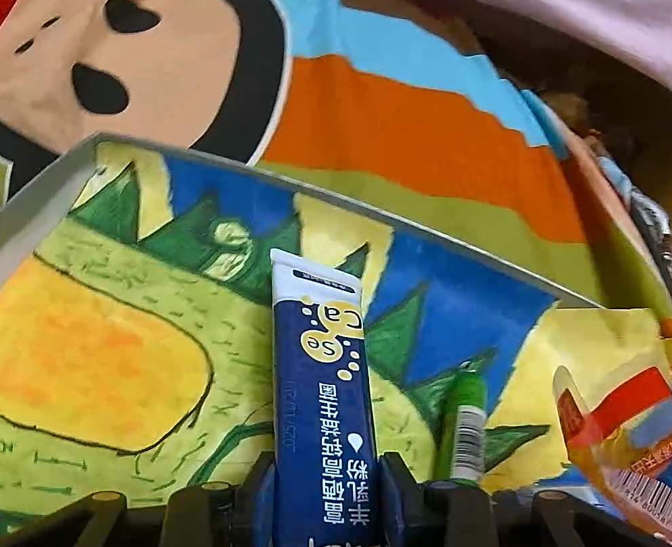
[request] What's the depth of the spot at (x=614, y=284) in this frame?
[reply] Close to 29.4 cm.
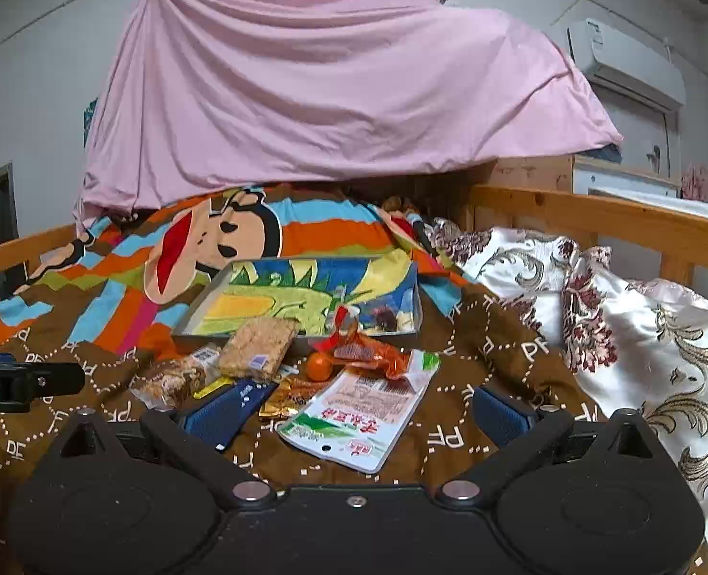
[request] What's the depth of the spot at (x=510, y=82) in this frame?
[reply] Close to 71.7 cm.
